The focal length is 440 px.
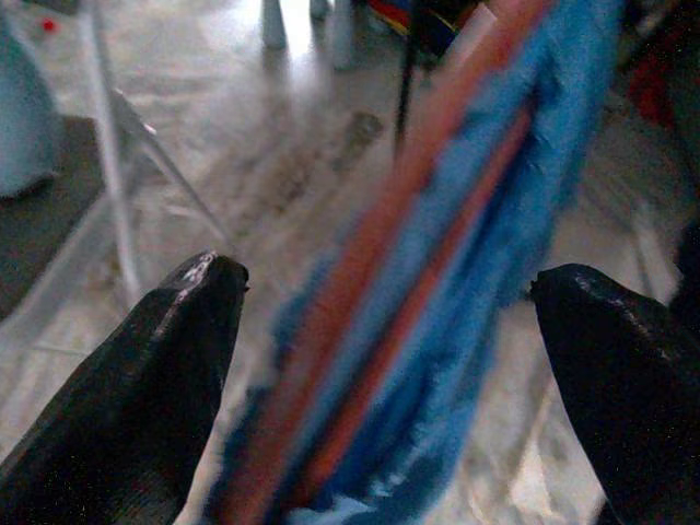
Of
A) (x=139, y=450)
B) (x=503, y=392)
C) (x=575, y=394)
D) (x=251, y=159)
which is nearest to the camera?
(x=139, y=450)

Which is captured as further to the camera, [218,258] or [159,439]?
[218,258]

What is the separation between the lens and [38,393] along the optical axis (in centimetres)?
79.7

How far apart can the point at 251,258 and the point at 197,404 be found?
0.879 metres

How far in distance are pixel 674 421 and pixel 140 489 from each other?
7.4 cm

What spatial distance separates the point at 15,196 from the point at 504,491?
2.602 ft

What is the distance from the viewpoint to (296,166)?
1.075 metres

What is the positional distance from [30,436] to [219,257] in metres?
0.043

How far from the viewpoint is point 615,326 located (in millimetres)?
75

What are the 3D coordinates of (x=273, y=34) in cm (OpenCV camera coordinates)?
(-23.1, -65.9, 131.2)

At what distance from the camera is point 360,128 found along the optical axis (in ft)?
3.760

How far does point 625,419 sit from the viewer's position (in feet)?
0.230

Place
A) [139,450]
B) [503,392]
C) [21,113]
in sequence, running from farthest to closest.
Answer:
[503,392], [21,113], [139,450]

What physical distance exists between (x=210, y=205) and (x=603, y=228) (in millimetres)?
866

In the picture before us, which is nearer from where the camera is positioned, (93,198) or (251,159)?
(93,198)

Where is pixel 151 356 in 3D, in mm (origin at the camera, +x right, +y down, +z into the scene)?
(-28, 14, 62)

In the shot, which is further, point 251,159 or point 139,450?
point 251,159

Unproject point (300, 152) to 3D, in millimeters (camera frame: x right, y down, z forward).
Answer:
(-128, -259, 1103)

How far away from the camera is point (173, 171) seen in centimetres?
66.3

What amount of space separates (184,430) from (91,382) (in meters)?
0.017

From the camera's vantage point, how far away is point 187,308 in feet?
0.233

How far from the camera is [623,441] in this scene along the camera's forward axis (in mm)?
71

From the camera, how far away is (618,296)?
0.262 ft
